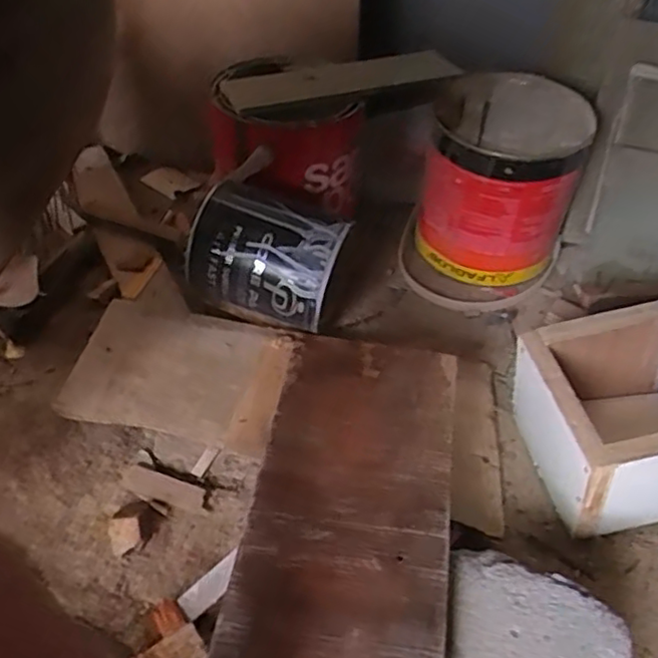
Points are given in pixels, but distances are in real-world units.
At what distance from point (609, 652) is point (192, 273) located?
425mm

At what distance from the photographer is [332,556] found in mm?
379

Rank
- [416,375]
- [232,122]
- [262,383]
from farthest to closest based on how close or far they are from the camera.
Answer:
[232,122], [262,383], [416,375]

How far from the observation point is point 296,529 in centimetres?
39.1

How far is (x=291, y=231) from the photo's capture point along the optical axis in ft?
1.85

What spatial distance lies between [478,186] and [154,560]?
1.365ft

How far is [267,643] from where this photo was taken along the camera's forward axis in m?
0.34

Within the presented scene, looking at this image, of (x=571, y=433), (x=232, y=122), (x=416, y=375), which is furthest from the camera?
(x=232, y=122)

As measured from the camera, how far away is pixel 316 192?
0.64 m

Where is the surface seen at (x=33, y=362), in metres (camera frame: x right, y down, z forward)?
(-0.254, 0.029, 0.571)

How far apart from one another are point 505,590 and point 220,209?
0.38 metres

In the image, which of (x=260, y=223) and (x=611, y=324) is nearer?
(x=611, y=324)

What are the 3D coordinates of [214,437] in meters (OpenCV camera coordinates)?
(-0.088, 0.083, 0.507)

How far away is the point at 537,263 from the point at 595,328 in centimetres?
20.1

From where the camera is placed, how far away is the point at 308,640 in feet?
1.13

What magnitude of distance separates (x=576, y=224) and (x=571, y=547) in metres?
0.35

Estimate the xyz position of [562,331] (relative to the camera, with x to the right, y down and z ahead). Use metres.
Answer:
(0.176, 0.002, 0.503)

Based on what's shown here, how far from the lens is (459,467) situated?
0.52 m

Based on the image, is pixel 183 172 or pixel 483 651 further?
pixel 183 172

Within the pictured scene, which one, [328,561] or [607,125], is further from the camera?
[607,125]

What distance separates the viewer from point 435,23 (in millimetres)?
822

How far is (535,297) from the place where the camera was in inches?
26.92

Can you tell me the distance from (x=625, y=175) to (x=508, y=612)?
19.09 inches
